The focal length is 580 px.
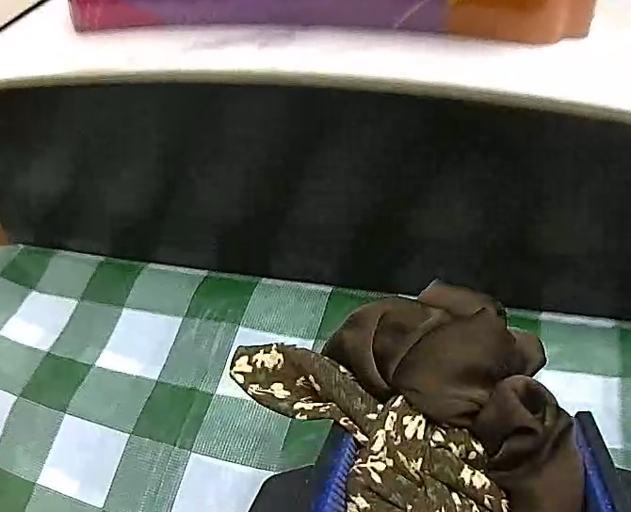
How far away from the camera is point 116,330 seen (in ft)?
0.81

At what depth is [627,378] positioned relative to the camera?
198 mm

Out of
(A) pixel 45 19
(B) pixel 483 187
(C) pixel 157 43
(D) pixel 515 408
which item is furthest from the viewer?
(A) pixel 45 19

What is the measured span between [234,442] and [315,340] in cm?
5.3

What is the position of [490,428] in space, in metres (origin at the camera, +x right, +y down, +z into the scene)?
(0.031, 0.031, 0.098)

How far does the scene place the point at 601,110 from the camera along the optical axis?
16.7 centimetres

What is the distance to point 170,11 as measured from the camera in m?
0.23

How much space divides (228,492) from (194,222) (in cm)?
11.6

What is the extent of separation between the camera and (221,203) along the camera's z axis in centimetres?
24.1

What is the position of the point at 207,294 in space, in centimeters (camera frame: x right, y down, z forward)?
(-4.8, 1.6, 25.5)

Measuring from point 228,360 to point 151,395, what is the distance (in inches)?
1.38

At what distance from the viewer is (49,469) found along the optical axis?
200 mm

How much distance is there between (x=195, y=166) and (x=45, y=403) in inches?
4.59

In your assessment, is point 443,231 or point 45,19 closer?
point 443,231

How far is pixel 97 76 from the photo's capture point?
8.52 inches

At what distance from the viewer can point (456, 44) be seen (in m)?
0.20

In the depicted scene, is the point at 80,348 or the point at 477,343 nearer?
the point at 477,343

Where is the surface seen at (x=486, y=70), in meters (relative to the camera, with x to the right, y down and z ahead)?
(0.056, -0.064, 0.185)

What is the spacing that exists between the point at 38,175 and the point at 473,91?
20.8 centimetres

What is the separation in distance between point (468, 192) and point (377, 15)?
0.249 ft

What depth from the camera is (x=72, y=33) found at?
0.825 feet

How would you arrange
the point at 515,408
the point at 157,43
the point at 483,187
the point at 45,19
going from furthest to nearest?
the point at 45,19
the point at 157,43
the point at 483,187
the point at 515,408

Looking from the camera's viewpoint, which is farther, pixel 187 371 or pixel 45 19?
pixel 45 19
